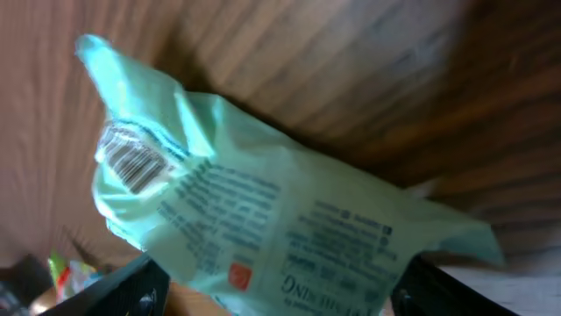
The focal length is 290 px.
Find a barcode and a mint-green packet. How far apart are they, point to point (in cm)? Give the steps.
Barcode: pixel (137, 163), depth ≈ 8.7 cm
Mint-green packet: pixel (269, 226), depth ≈ 7.7 cm
Offset in the image plane ≈ 4.4 cm
Depth offset = 8.7 − 7.7 = 1.0 cm
Distance = √(offset in the image plane² + depth offset²) = √(4.4² + 1.0²) = 4.5 cm
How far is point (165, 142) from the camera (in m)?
0.09
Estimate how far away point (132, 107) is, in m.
0.09
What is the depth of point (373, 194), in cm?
7.7
